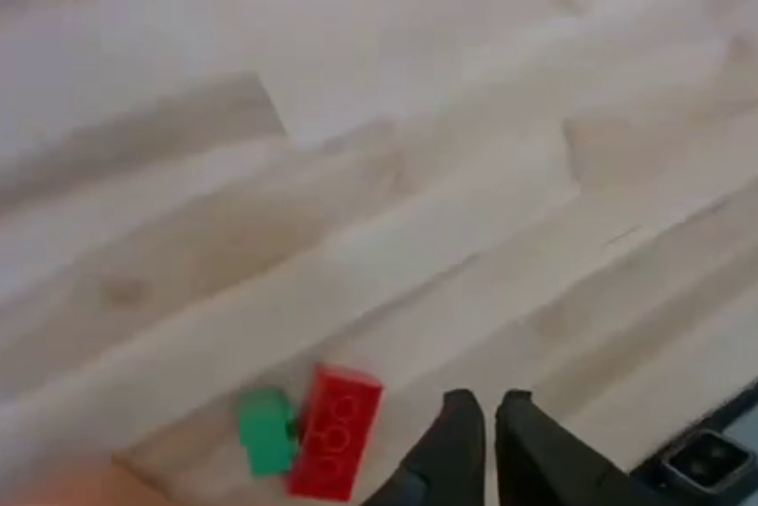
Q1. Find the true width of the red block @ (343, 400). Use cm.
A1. 3.3

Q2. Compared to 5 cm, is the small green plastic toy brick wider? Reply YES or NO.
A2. NO

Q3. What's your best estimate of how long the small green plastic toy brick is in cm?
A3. 4.2

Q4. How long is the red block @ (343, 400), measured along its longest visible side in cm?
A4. 6.6

